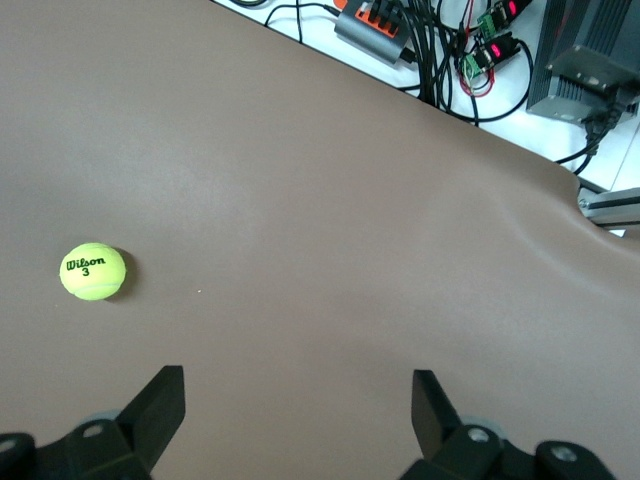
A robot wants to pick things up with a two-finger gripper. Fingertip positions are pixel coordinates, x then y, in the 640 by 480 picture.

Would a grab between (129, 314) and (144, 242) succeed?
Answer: No

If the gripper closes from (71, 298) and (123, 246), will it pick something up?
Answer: Yes

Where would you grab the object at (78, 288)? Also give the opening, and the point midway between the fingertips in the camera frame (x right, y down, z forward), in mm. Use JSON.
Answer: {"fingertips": [[92, 235], [101, 307]], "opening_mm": 88, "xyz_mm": [-274, 33, 467]}

